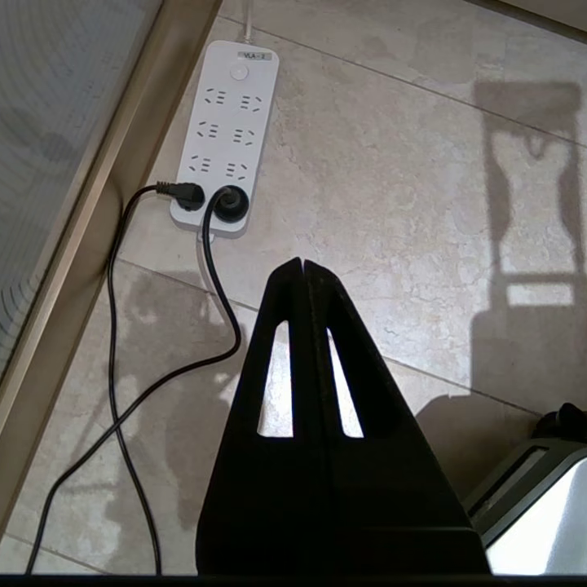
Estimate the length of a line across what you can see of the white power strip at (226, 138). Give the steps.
Physical size: about 8.7 cm
Endpoints: (188, 130), (262, 147)
Size in the image = sqrt((262 - 188)^2 + (147 - 130)^2) = 76 px
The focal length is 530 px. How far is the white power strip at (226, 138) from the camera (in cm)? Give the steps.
Depth = focal length * physical size / size in the image = 530 * 8.7 / 76 = 60.7 cm
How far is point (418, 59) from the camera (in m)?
0.649
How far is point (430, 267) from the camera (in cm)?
62.1
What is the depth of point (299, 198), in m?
0.629
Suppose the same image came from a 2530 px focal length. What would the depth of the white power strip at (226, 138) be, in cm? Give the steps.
Depth = focal length * physical size / size in the image = 2530 * 8.7 / 76 = 289.6 cm
